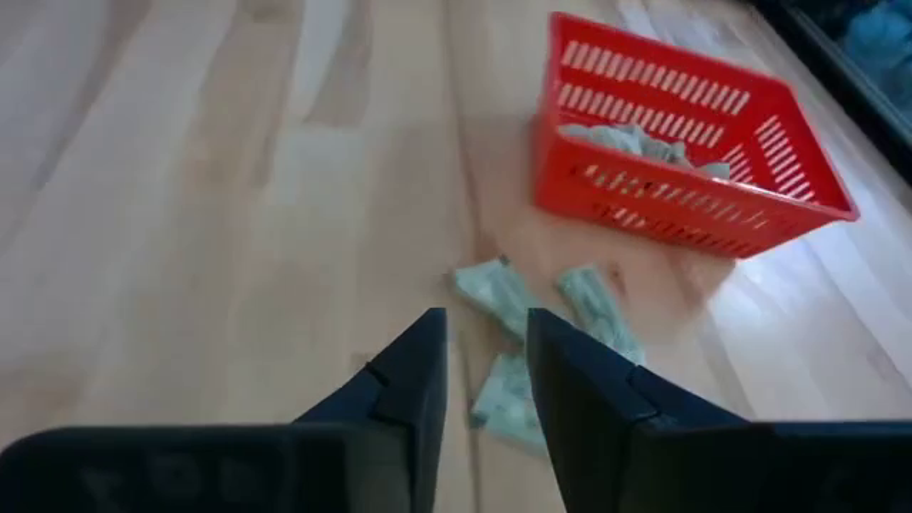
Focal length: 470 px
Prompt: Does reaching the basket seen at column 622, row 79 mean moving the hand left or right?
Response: right

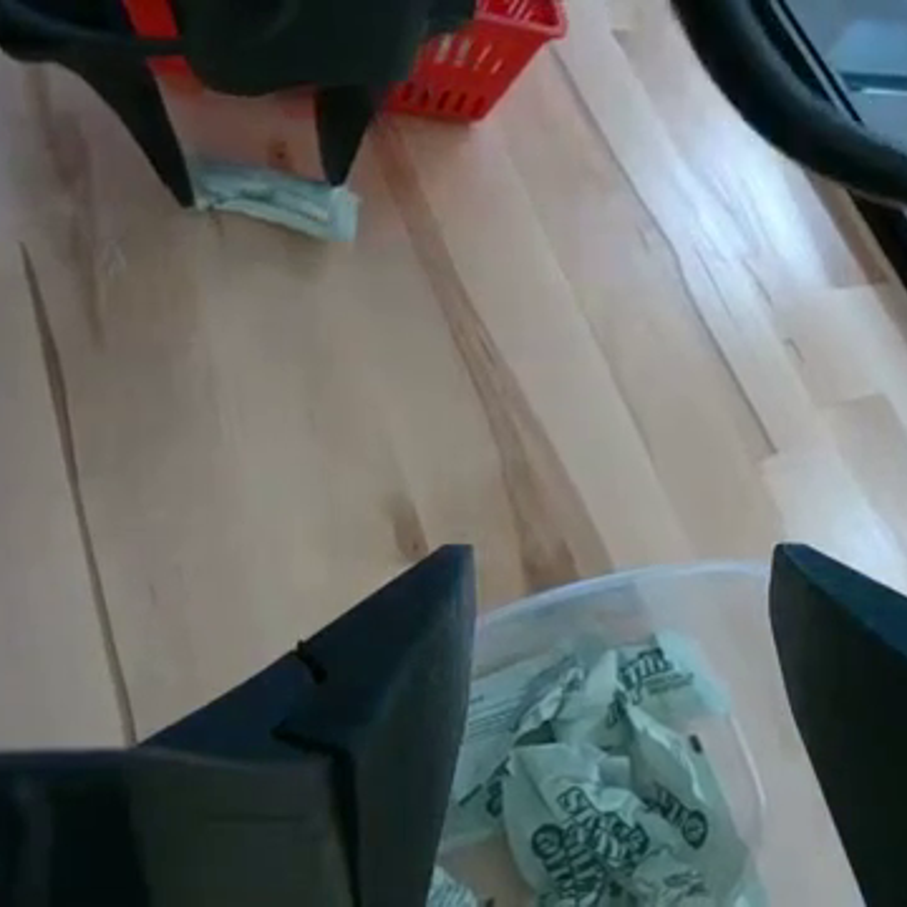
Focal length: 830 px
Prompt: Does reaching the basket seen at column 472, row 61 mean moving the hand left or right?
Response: left

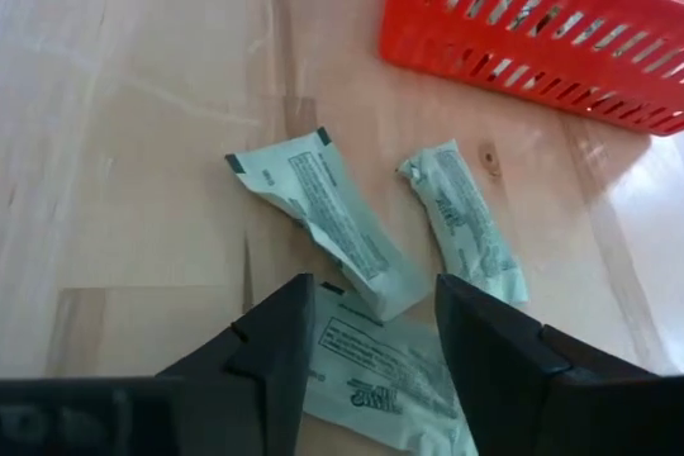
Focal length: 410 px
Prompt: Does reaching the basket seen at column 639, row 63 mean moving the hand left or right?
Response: right

